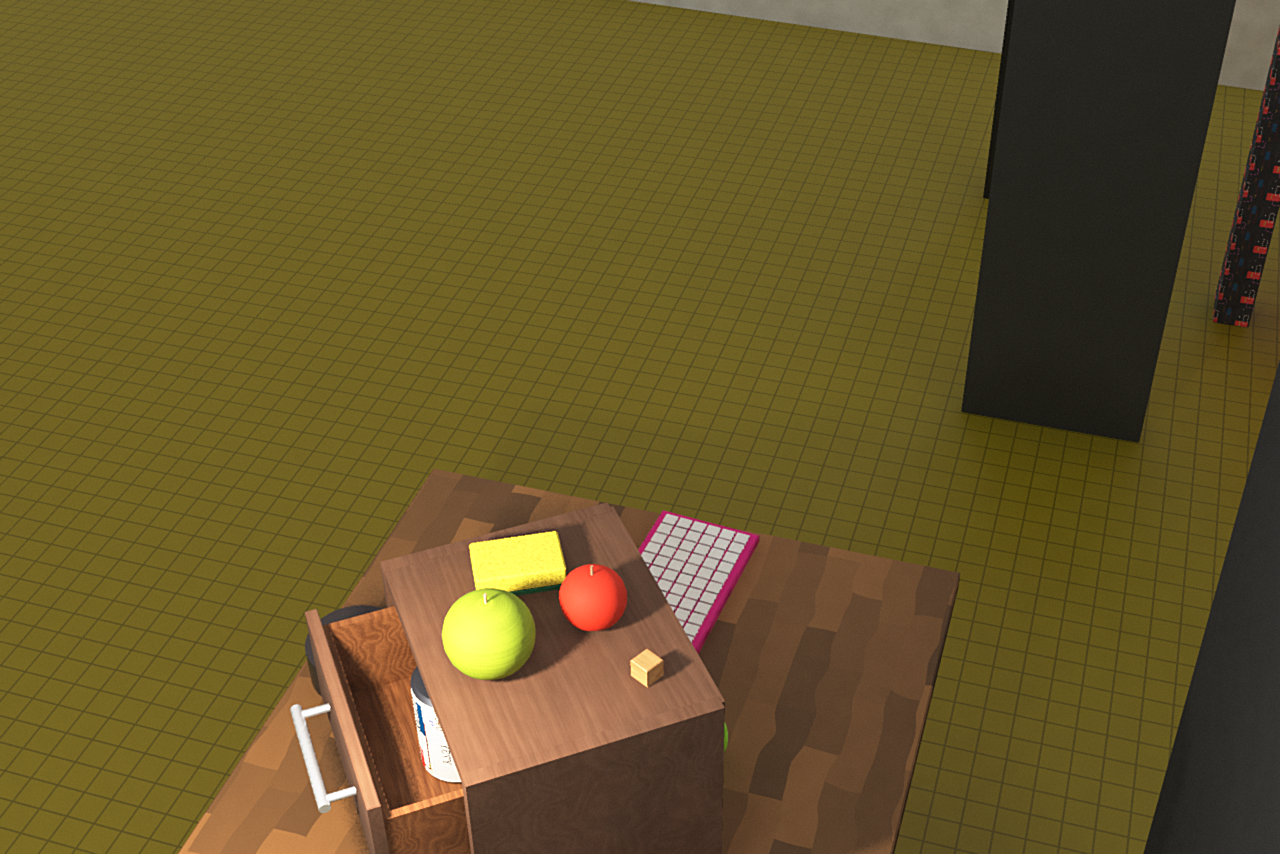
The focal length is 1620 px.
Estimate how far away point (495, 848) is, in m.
1.416
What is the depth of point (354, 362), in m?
3.438
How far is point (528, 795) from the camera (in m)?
1.391
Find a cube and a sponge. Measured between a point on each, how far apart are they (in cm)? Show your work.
Cube: pixel (647, 667), depth ≈ 143.2 cm
Sponge: pixel (519, 564), depth ≈ 153.2 cm
Gap in the image plane ≈ 14.6 cm
Depth gap = 153.2 - 143.2 = 10.0 cm
Straight-line distance = sqrt(gap in the image plane^2 + depth gap^2) = sqrt(14.6^2 + 10.0^2) = 17.7 cm
